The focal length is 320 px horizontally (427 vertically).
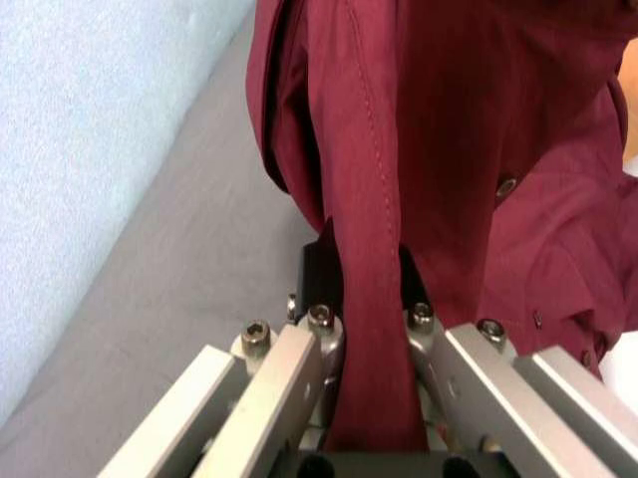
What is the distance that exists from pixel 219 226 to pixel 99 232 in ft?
0.686

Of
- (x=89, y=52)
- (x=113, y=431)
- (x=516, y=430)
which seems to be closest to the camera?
(x=516, y=430)

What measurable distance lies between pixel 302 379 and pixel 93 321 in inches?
17.88

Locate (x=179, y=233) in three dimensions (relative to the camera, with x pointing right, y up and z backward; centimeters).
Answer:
(-17.7, 0.5, -42.1)

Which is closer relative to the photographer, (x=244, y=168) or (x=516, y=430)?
(x=516, y=430)

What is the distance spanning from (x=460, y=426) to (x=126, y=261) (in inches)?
18.74

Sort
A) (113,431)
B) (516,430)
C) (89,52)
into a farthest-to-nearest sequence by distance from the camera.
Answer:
(89,52)
(113,431)
(516,430)

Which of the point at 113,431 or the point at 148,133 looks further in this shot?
the point at 148,133

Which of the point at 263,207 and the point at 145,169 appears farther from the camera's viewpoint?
the point at 145,169

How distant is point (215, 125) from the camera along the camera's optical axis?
0.502m

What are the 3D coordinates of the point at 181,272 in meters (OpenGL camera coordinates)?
(-0.161, -0.030, -0.387)

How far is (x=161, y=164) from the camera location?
52.4 centimetres

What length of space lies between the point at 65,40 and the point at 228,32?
0.934ft

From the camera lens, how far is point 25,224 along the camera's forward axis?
15.47 inches

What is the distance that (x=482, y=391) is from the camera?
71mm

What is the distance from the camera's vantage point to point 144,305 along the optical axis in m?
0.390

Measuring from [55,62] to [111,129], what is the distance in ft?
0.278

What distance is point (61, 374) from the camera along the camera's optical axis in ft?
1.332

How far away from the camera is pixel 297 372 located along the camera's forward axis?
2.96 inches

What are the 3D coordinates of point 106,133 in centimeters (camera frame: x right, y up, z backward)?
(-29.6, 11.1, -45.4)

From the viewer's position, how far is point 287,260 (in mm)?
335

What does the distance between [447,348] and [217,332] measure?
0.286 m

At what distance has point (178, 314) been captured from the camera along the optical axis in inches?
14.11
